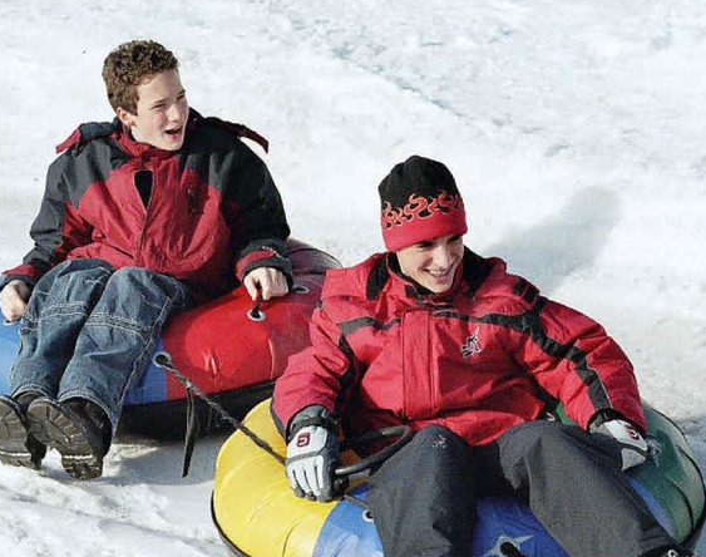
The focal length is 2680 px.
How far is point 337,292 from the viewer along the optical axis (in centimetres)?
808

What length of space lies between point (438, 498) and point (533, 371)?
3.74 ft

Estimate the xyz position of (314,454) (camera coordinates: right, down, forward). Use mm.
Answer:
(-107, 484, 7347)

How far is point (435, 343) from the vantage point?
25.0 ft

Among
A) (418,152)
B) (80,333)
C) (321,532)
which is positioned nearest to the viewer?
(321,532)

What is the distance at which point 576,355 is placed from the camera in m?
7.60

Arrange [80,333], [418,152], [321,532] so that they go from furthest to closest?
[418,152]
[80,333]
[321,532]

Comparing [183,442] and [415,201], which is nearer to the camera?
[415,201]

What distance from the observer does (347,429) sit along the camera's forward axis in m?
8.12

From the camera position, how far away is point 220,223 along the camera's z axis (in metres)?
10.0

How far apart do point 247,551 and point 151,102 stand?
8.93ft

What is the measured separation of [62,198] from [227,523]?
2.97 m

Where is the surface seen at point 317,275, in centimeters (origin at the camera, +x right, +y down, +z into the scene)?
(-14, -1, 1041)

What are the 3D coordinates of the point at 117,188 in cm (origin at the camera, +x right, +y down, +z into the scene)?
(-88, -34, 1004)

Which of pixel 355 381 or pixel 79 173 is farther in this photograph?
pixel 79 173

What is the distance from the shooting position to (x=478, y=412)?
25.1 ft

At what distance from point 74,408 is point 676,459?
2.13m

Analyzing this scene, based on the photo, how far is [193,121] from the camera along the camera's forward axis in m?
10.2

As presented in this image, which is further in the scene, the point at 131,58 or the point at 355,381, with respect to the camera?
the point at 131,58

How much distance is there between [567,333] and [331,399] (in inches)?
28.1

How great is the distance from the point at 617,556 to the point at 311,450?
1249 mm

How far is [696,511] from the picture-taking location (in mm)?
7386

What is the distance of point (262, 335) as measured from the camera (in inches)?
372
